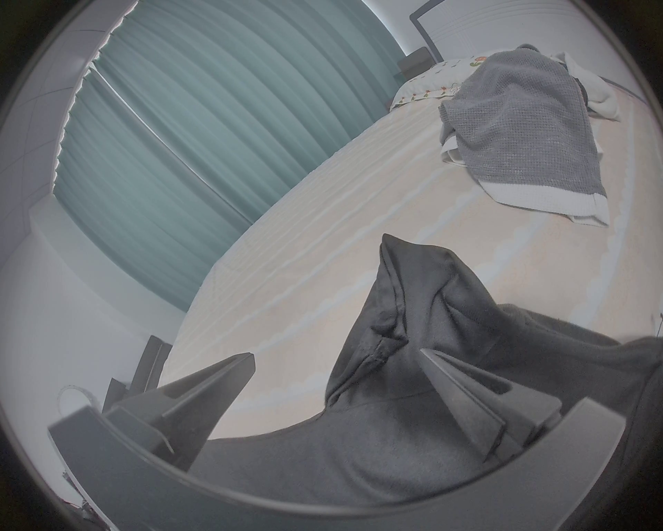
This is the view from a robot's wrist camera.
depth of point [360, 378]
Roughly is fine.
~5 inches
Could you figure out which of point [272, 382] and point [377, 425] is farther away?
Point [272, 382]
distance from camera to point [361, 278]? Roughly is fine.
~8 inches
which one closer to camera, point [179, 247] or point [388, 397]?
Point [388, 397]
